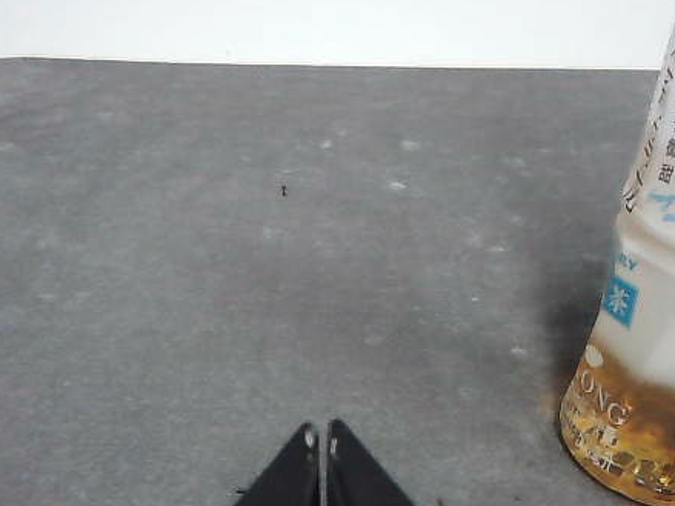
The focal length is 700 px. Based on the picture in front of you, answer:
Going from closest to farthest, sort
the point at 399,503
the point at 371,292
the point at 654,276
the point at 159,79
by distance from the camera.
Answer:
the point at 399,503
the point at 654,276
the point at 371,292
the point at 159,79

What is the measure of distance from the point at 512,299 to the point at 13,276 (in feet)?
0.85

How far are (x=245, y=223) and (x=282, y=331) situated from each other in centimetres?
10.5

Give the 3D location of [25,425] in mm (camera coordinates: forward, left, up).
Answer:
(275, 125, -69)

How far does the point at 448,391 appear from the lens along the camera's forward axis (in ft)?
0.98

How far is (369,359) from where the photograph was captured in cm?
31.6

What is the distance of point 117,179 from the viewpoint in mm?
459

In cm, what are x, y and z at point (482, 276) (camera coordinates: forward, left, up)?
(37.7, -7.8, -1.3)

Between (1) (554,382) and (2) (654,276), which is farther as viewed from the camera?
(1) (554,382)

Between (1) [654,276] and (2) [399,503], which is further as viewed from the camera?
(1) [654,276]

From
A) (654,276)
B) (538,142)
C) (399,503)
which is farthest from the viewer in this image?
(538,142)

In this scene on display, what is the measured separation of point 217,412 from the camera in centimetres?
28.4

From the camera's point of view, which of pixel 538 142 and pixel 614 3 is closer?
pixel 538 142

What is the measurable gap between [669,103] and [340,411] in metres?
0.17

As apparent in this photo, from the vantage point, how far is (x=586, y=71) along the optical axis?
27.01 inches

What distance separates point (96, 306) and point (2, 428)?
0.08 metres

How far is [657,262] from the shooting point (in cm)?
22.2

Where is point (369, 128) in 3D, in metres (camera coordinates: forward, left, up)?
(0.550, -0.025, 0.097)

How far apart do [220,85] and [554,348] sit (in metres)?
0.41

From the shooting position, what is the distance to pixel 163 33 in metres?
0.66

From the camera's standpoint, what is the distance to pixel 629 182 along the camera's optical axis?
0.23 metres

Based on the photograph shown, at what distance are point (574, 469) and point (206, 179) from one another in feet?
0.97

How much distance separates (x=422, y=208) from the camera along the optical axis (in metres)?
0.44
